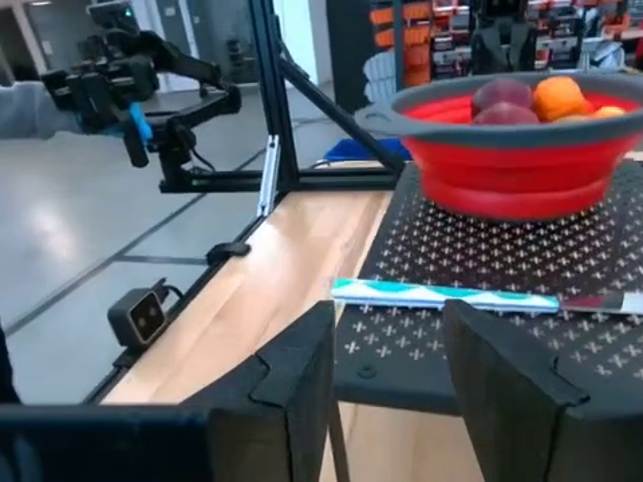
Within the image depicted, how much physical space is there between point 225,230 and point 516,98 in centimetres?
257.2

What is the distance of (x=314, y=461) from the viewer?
0.078m

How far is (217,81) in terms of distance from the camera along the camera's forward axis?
96.2 centimetres

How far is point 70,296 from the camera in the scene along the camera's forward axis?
2275mm

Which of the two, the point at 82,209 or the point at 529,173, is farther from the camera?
the point at 82,209

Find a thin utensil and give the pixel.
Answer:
[478,297]

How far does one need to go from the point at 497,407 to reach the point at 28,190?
482.6 cm

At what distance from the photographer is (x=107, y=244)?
9.183ft

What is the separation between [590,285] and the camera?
230 mm

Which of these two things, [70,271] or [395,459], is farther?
[70,271]

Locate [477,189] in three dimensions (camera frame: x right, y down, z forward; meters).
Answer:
(0.104, -0.034, 0.283)

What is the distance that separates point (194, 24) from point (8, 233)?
10.606 feet

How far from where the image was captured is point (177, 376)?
41.3 cm

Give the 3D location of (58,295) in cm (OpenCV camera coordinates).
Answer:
(-135.7, 28.1, 230.3)

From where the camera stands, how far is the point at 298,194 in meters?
0.802

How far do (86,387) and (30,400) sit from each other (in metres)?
0.194

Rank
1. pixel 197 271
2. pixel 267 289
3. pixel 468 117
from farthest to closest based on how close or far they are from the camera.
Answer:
pixel 197 271 → pixel 267 289 → pixel 468 117

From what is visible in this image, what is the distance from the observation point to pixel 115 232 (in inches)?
116.59
